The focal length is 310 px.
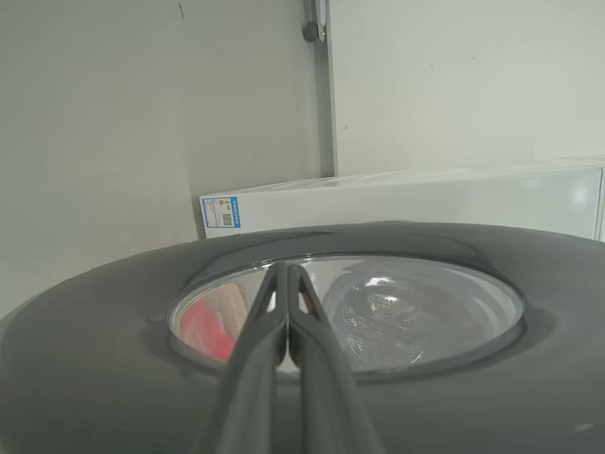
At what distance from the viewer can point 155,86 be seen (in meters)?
0.537

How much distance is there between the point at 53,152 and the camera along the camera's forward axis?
1.325ft

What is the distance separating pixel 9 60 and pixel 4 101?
4.9cm

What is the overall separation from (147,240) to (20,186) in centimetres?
20.0

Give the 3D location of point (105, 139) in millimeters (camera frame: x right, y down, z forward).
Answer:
(-304, -136, 468)

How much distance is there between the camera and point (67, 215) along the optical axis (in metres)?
0.425

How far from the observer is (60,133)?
16.13 inches

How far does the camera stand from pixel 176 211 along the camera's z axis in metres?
0.584

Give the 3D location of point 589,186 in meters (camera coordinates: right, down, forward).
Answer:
(0.312, -0.044, 0.334)

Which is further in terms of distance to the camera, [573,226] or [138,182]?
[138,182]

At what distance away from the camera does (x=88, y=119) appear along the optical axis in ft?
1.457

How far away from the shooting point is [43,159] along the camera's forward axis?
0.392 m

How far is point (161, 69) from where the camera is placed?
21.38 inches

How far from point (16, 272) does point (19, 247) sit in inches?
1.31

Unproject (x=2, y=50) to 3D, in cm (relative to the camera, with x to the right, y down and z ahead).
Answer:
(-34.9, -20.7, 33.8)

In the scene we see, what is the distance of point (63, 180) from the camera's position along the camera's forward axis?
41.7cm

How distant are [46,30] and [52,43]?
0.049 ft

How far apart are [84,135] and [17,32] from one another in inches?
5.40
